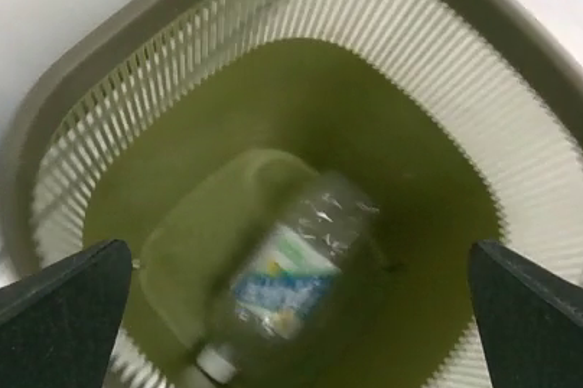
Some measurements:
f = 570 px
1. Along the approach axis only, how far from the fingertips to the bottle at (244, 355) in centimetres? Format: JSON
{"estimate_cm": 11.8}
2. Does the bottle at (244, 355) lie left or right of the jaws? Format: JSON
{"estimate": "left"}
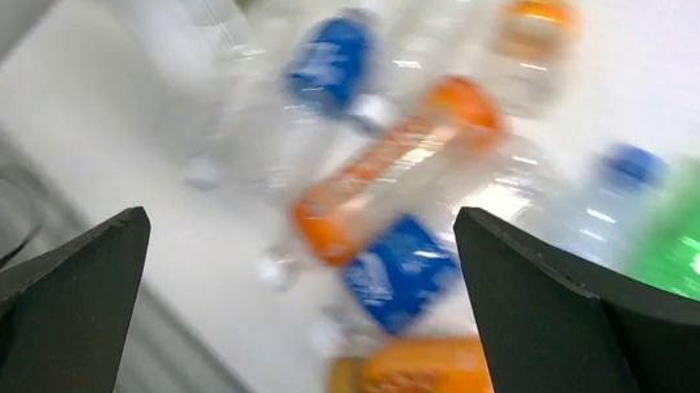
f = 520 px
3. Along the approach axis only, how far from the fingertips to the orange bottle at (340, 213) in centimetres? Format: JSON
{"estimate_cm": 12.9}
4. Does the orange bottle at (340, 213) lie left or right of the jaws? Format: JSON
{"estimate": "right"}
